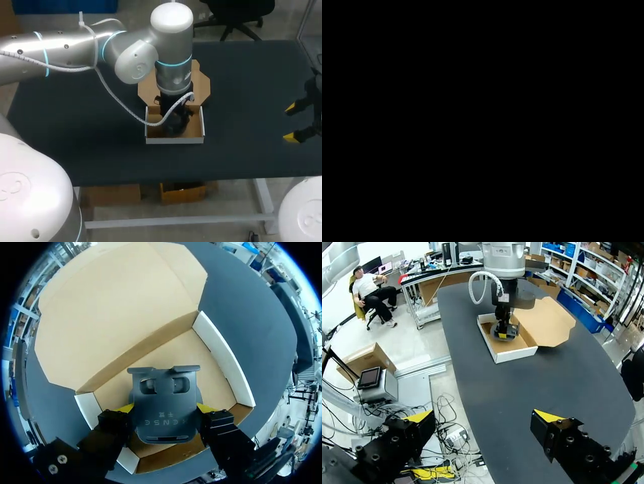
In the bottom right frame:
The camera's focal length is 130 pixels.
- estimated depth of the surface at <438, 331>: 159.8 cm
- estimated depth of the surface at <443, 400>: 107.8 cm
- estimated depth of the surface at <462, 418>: 99.2 cm
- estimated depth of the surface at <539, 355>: 41.6 cm
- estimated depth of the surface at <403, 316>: 186.6 cm
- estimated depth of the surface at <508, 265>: 22.4 cm
